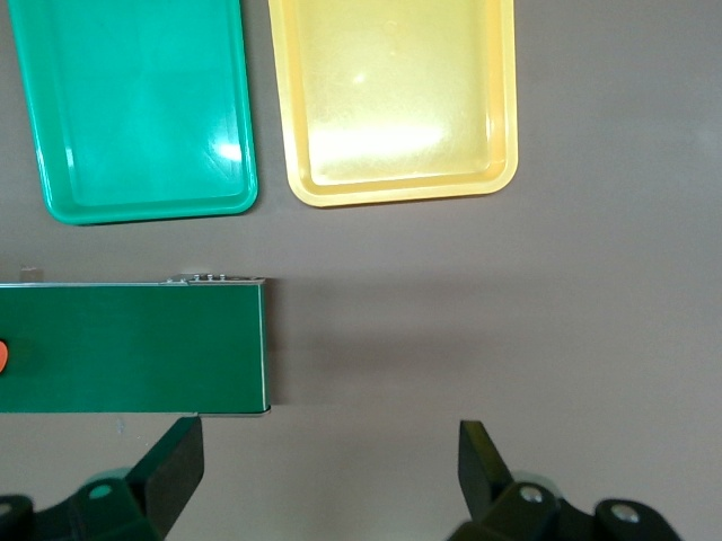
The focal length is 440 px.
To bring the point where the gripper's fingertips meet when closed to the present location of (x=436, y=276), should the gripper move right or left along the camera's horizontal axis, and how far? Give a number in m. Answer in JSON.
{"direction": "right", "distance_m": 0.100}

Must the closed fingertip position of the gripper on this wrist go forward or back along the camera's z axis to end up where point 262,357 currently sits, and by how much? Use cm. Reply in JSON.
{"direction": "forward", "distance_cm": 33.3}

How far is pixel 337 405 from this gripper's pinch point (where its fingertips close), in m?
0.423

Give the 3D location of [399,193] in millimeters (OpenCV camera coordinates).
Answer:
(42, -92, 509)

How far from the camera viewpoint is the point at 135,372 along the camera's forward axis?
491 millimetres

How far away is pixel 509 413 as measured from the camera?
0.571m

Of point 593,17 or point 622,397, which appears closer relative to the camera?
point 593,17

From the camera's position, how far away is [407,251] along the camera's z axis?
0.540 metres

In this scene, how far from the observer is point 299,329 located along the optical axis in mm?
555

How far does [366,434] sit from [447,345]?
0.527 ft

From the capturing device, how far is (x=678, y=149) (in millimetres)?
519

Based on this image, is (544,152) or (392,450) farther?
(392,450)

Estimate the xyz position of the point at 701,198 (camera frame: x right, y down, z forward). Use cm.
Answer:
(41.2, -9.0, 52.9)

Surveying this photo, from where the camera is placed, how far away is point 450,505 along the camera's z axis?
592mm

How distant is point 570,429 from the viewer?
0.575 meters

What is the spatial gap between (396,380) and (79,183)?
46.3 cm

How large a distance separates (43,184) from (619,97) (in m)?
0.685

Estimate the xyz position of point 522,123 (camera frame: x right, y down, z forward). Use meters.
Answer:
(0.189, -0.177, 0.515)

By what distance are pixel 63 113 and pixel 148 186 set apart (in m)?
0.129

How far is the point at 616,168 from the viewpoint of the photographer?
1.716 feet

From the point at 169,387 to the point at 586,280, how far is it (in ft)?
1.693

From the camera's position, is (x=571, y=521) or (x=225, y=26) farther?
(x=225, y=26)

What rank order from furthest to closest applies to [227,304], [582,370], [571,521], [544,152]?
1. [582,370]
2. [544,152]
3. [227,304]
4. [571,521]

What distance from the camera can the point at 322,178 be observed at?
0.528 meters

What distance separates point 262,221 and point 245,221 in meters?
0.021

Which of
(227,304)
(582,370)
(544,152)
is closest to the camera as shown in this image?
(227,304)

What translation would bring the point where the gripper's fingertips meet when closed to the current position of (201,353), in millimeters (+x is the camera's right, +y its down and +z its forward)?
(-172, 31, 326)
